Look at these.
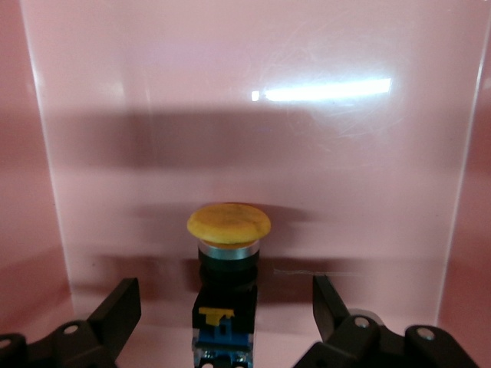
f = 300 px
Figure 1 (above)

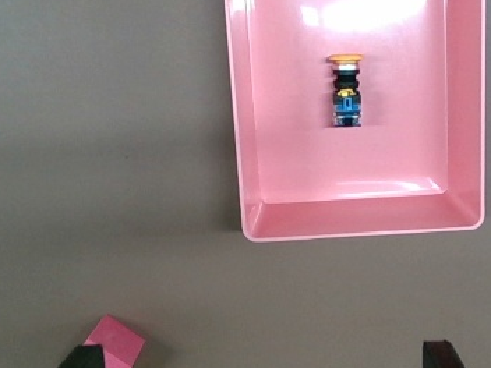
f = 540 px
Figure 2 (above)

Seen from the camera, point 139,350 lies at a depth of 67.8 cm.
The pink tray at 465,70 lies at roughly 52.0 cm from the camera.
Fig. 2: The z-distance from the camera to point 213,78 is 60.6 cm.
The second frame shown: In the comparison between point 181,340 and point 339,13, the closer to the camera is point 339,13.
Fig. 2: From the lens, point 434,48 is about 56.9 cm away.
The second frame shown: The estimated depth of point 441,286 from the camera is 63.7 cm.
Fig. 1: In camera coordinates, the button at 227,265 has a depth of 13.9 cm.
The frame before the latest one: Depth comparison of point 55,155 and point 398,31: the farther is point 55,155.
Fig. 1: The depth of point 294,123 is 14.3 cm.
